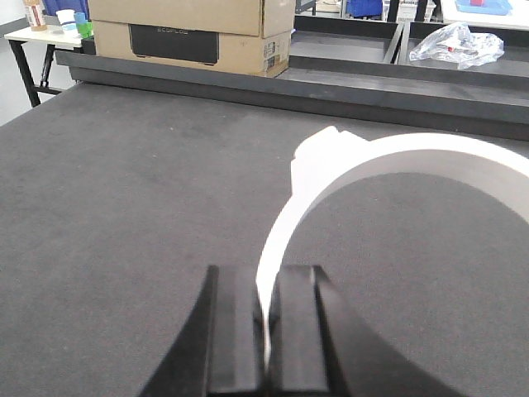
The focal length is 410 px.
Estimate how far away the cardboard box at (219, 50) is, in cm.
111.8
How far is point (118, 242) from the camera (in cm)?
58.6
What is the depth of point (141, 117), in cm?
98.0
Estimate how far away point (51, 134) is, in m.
0.88
